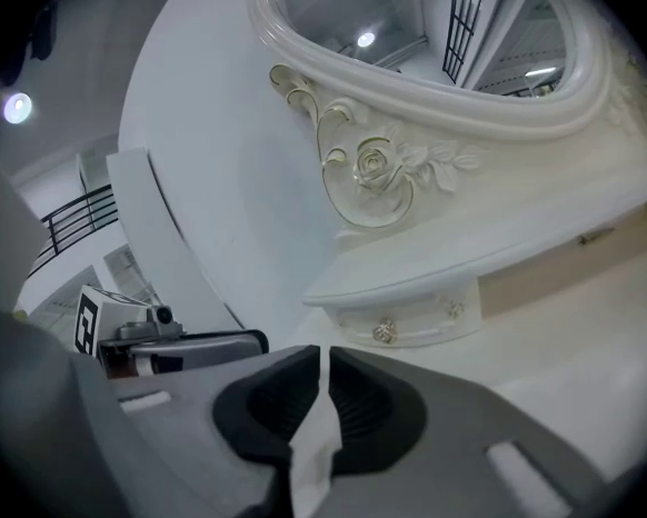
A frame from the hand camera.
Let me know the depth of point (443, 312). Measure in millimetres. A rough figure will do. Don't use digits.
one hundred twenty-three millimetres

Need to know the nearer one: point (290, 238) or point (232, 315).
point (290, 238)

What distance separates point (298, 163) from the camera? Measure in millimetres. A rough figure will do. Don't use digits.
two hundred ninety-one millimetres

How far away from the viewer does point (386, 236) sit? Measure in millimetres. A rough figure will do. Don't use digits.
two hundred thirty-eight millimetres

